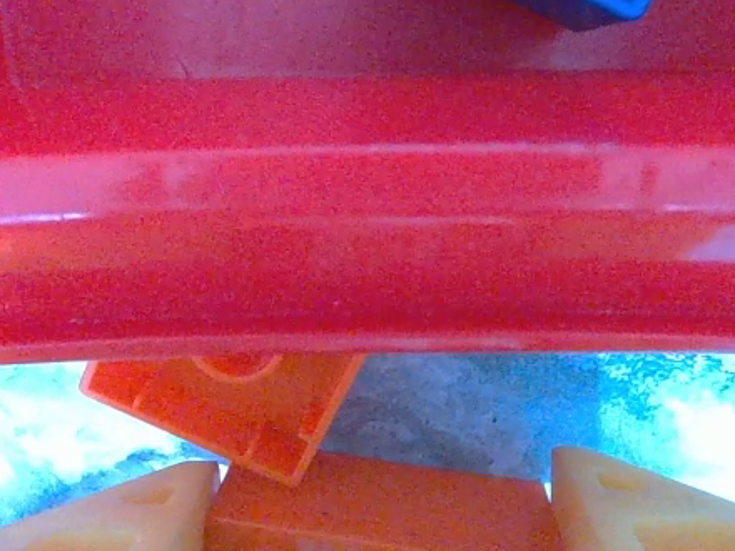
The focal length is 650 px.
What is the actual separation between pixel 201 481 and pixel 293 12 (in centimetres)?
6.1

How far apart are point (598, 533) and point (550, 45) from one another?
0.057m

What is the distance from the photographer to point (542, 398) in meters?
0.098

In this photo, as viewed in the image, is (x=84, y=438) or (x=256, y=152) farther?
(x=84, y=438)

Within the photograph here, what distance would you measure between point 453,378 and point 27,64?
0.237 ft

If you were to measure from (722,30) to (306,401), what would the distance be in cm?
7.1

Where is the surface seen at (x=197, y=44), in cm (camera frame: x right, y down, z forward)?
(-2.2, -3.0, 8.2)

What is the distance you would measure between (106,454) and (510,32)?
0.087m

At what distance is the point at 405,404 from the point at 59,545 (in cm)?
4.9

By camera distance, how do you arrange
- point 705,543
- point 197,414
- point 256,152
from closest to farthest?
point 256,152 < point 705,543 < point 197,414

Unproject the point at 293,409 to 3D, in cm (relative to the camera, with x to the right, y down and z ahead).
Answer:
(-1.0, 1.8, 8.9)

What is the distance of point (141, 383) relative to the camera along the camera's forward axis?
0.089 m

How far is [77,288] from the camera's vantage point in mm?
54

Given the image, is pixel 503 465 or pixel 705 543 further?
pixel 503 465

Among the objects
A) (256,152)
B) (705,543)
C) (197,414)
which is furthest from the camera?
(197,414)

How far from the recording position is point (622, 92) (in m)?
0.061

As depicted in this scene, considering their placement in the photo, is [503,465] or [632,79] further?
[503,465]

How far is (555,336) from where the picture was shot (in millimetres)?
57

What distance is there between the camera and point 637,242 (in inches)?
1.85

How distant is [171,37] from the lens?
0.082 m

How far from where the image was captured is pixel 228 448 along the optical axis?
8.7 centimetres

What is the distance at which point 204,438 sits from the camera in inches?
3.44

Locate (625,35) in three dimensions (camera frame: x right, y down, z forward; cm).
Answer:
(3.2, -3.0, 7.9)
